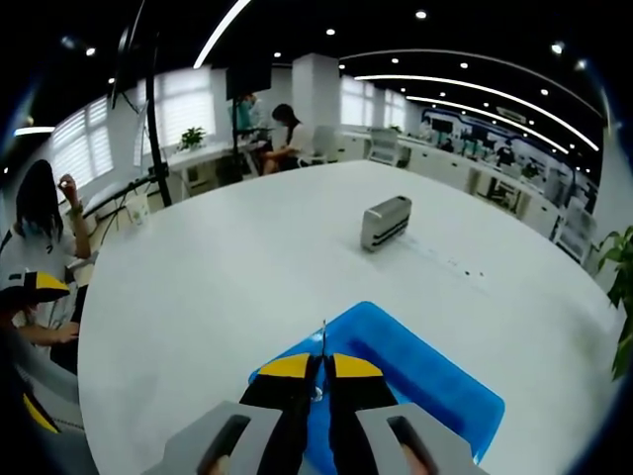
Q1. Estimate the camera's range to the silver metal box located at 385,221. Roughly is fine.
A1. 0.30m

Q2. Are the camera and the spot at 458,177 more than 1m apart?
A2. yes

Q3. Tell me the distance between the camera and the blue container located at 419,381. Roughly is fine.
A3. 0.14m

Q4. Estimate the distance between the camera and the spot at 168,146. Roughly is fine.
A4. 2.79m

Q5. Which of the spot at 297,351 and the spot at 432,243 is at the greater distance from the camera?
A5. the spot at 432,243

